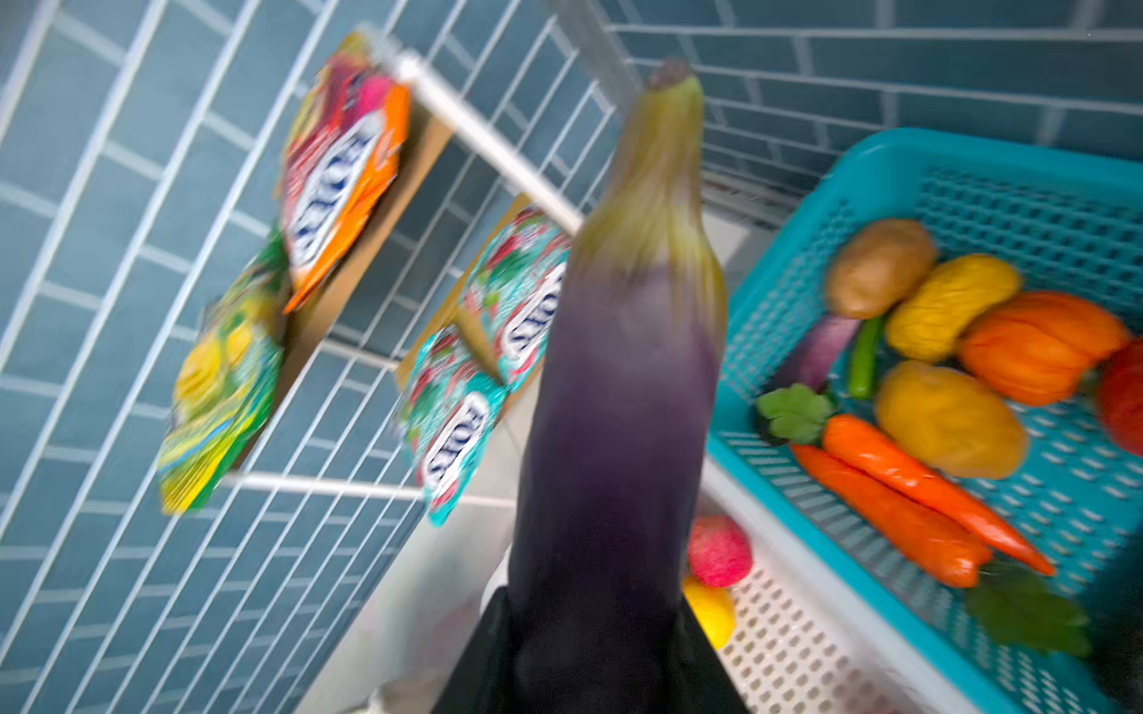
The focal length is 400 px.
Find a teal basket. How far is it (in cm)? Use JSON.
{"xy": [1045, 209], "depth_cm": 25.6}
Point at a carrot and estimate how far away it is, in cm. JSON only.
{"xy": [855, 442], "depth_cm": 31.6}
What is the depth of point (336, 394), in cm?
52.6
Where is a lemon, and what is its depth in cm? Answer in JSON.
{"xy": [712, 603], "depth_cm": 32.9}
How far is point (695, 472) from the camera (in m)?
0.08
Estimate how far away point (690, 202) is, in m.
0.07
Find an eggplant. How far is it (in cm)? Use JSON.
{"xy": [621, 422], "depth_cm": 7.0}
